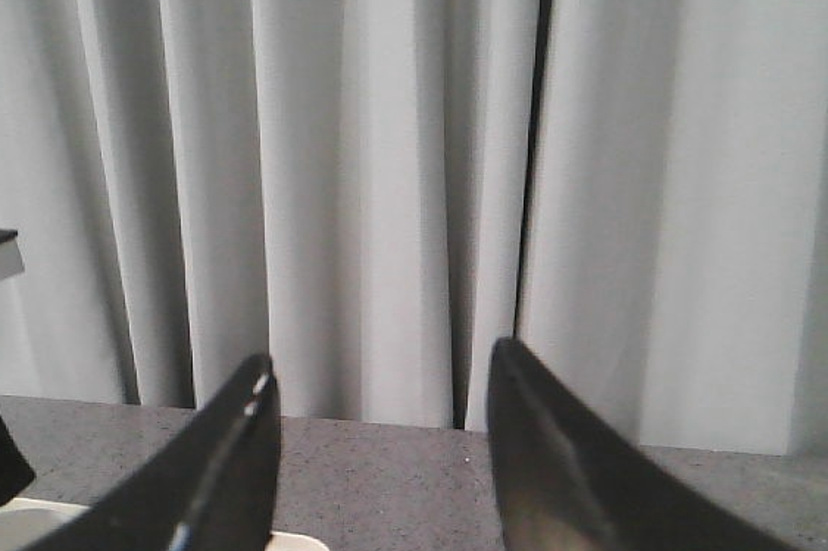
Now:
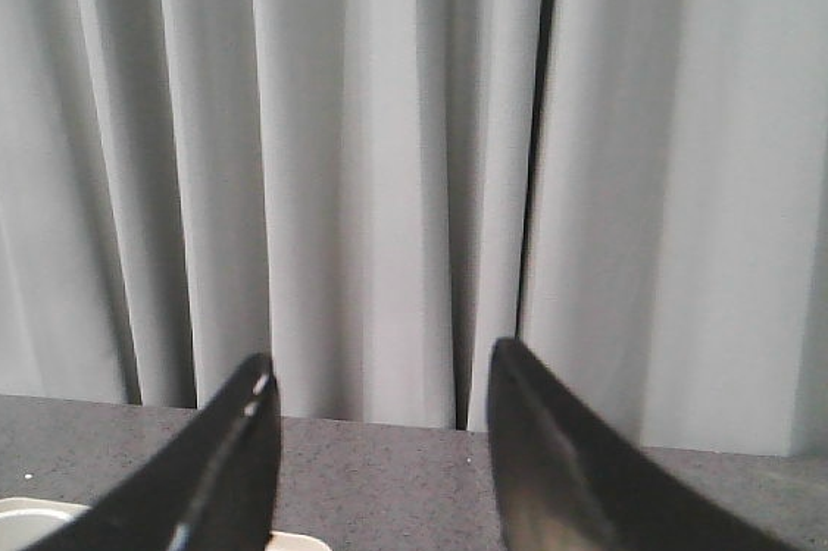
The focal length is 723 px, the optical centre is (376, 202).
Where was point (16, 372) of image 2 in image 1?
[15, 373]
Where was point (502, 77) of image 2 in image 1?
[500, 76]
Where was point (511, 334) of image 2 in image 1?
[509, 333]
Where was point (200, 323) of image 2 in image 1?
[199, 324]
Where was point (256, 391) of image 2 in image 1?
on the gripper
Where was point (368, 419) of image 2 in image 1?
[367, 418]
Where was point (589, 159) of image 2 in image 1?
[587, 158]
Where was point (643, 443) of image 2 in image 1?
[642, 442]
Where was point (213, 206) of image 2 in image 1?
[212, 206]
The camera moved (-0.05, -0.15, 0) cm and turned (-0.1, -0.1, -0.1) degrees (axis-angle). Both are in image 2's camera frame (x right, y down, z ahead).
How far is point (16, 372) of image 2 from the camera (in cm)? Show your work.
Match in image 1: (15, 373)
Lens distortion: small
With the camera's turn undone = (15, 373) rotated by (0.1, 0.1, 0.1) degrees = (16, 371)
Disparity in y = 371 - 372 = -1 px, too small to triangulate
Depth ≈ 81.3 cm
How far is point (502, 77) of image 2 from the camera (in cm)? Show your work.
Match in image 1: (500, 76)
Lens distortion: small
With the camera's turn undone = (500, 76) rotated by (0.1, 0.1, 0.1) degrees = (502, 75)
Disparity in y = 75 - 77 = -2 px, too small to triangulate
Depth ≈ 62.1 cm
